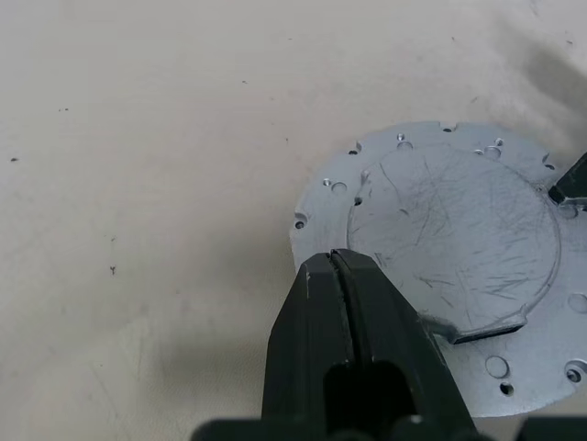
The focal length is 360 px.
Q: What's the distance from my viewpoint to the spot at pixel <210, 277> (cm)?
A: 12.1 centimetres
Q: Please report how much more distance separates the camera from the spot at pixel <559, 107> than from the spot at pixel <71, 256>. (in cm)
A: 6.9 centimetres
Q: In terms of distance to the camera, which is greater: the spot at pixel <158, 375> or the spot at pixel <225, 100>?
A: the spot at pixel <225, 100>
Q: I'd like to know which is nearer the camera: the spot at pixel <481, 247> or the spot at pixel <237, 80>.
A: the spot at pixel <481, 247>
Q: What's the spatial distance between the spot at pixel <481, 247> and the spot at pixel <559, 107> (cm)?
A: 13.1 centimetres
